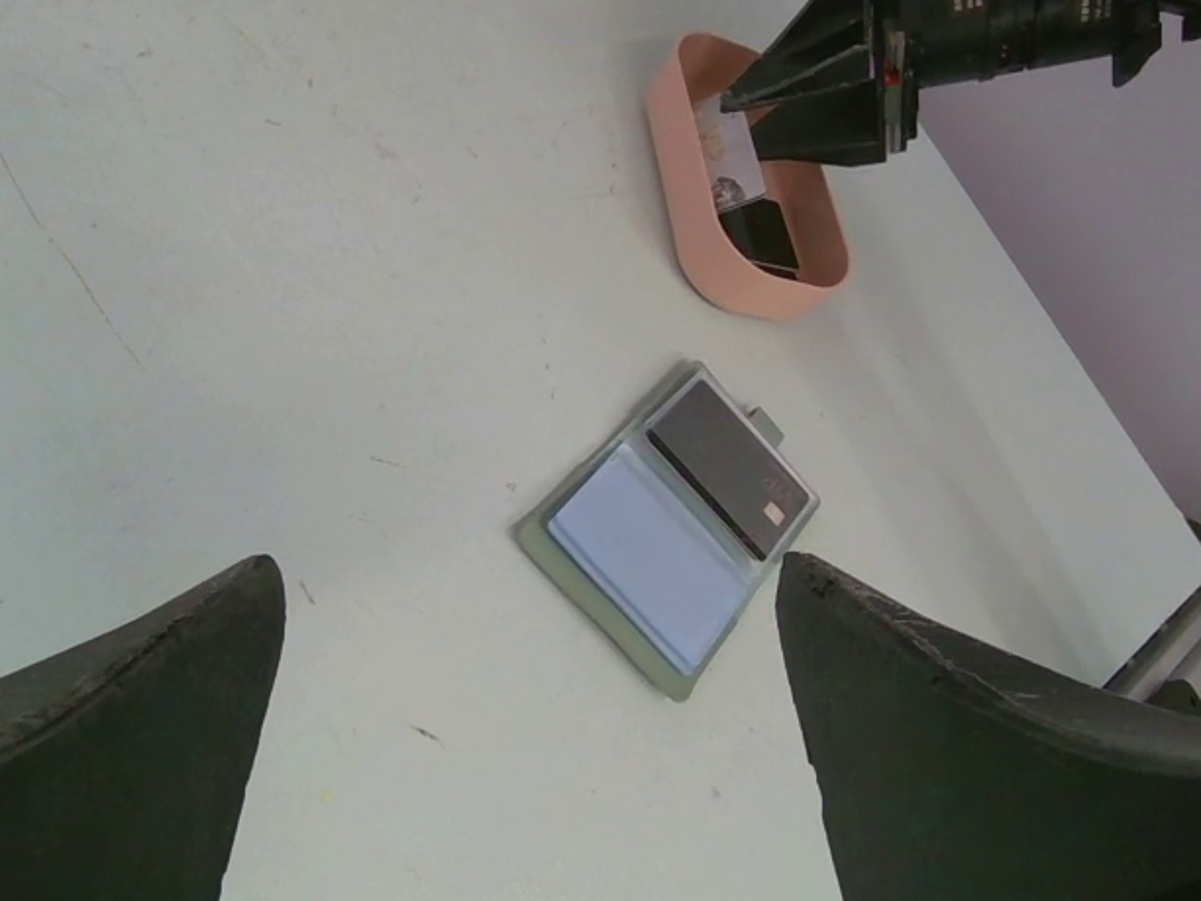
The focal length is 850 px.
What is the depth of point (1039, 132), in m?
0.687
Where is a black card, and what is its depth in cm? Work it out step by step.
Pixel: (721, 458)
Endpoints: (673, 405), (787, 529)
Size in the image = sqrt((787 - 673)**2 + (529 - 405)**2) = 168 px
Actual size ~ 8.6 cm
Distance = focal length * actual size / size in the image = 850 * 8.6 / 168 = 43.5 cm
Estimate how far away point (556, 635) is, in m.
0.364
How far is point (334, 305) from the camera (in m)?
0.381
